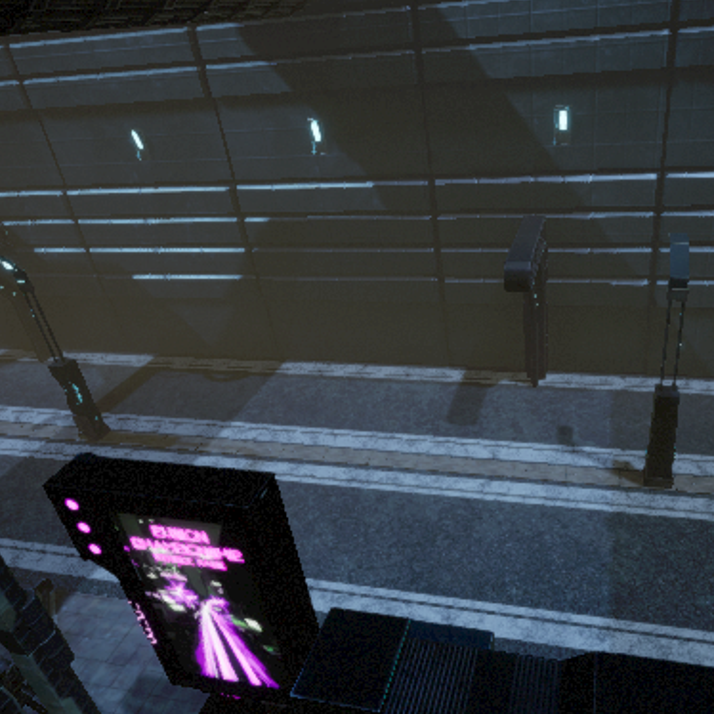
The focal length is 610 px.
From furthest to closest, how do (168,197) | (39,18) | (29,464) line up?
(168,197) → (29,464) → (39,18)

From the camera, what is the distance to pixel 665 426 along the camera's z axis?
40.2 ft

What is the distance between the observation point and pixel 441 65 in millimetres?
14932

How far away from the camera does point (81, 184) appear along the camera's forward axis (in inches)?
826

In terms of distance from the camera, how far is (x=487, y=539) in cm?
1277

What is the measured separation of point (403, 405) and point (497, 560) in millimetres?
6454

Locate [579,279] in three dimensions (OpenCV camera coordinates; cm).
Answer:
(624, -216, 1628)

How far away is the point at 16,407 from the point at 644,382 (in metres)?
19.7

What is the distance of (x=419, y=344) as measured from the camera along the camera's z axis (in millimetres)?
19401

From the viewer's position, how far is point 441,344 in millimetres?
19093

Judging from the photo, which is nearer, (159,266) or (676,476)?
(676,476)

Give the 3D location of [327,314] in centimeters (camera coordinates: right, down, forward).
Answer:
(-81, -137, 2008)

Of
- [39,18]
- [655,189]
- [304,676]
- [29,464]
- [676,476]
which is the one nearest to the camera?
[304,676]

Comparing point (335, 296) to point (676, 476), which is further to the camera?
point (335, 296)

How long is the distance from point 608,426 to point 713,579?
5188 mm

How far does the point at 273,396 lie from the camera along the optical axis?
19584 millimetres

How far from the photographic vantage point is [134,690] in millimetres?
11428

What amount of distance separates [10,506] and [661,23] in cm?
1937

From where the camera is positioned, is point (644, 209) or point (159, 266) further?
point (159, 266)

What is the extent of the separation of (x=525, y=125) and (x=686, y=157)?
13.2 ft

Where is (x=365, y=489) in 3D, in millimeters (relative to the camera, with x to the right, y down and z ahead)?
(297, 3221, 14932)

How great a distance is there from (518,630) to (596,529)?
3.02 m

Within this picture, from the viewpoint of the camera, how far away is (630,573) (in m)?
11.2
